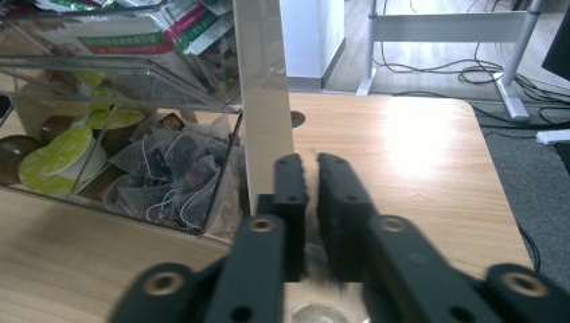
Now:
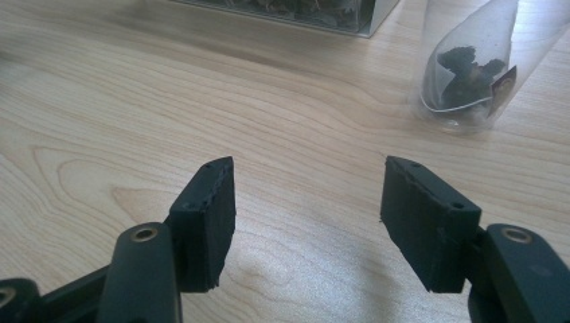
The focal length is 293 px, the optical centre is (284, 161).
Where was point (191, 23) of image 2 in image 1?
[97, 243]
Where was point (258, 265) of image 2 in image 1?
out of view
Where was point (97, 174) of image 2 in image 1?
out of view
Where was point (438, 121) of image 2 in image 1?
out of view
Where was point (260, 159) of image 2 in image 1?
out of view
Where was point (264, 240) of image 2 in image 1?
out of view
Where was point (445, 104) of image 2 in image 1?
out of view
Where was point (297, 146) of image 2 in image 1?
out of view
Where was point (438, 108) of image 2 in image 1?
out of view
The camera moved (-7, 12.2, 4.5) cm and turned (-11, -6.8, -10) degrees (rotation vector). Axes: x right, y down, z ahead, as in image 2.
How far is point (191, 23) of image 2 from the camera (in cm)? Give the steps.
In image 1: (97, 243)
Lens distortion: small
With the camera's turn undone = (97, 243) rotated by (11, 6.8, 10) degrees = (141, 154)
Disparity in y = 154 - 23 = 131 px
Pixels from centre = 154 - 161 = -7 px
Depth = (focal length · move down - pixels from centre · move ahead) / disparity = (293 · 12.2 - (-7) · 4.5) / 131 = (3574.6 - (-31.5)) / 131 = 3606.1 / 131 = 27.5 cm
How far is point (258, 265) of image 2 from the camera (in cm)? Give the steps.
In image 1: out of view, so can't triangulate
Depth by eye ≈ 12.0 cm
